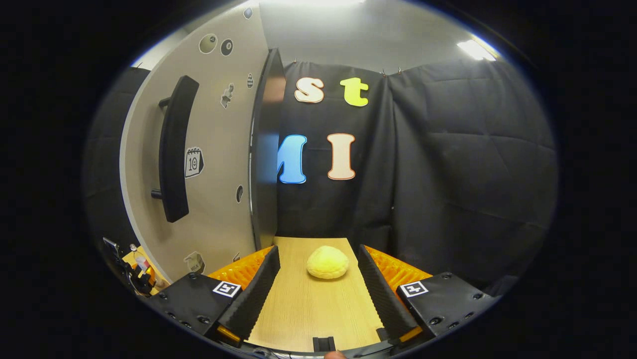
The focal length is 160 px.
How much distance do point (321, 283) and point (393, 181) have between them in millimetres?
700

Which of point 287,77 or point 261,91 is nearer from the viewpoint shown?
point 261,91

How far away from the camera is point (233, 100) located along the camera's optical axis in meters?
0.217

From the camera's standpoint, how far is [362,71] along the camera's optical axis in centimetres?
82.7

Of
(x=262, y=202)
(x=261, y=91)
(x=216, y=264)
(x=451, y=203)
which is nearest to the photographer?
(x=216, y=264)

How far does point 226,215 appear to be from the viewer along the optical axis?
0.807 feet

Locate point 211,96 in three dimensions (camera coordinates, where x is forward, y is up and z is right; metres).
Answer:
(0.151, 0.136, -0.149)

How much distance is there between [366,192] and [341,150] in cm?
29.1

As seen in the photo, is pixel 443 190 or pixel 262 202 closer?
pixel 262 202

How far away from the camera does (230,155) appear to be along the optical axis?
252 mm

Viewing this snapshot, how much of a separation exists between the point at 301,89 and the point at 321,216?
2.791 ft

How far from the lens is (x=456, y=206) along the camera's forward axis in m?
0.530

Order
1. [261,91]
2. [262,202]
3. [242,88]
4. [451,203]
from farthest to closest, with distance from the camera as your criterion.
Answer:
[451,203]
[262,202]
[261,91]
[242,88]

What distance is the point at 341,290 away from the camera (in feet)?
1.409

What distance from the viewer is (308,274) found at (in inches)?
20.43

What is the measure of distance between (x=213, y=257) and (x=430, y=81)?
45.89 inches

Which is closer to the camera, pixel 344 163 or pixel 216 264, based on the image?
pixel 216 264

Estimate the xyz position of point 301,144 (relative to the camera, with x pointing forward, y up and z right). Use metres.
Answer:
(0.797, 0.228, -0.093)

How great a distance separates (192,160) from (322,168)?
70.0 centimetres

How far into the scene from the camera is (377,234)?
87.1cm

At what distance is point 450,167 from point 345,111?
2.142ft

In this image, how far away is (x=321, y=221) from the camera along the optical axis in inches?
33.70

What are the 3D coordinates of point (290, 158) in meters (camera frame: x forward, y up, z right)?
(0.792, 0.144, -0.151)
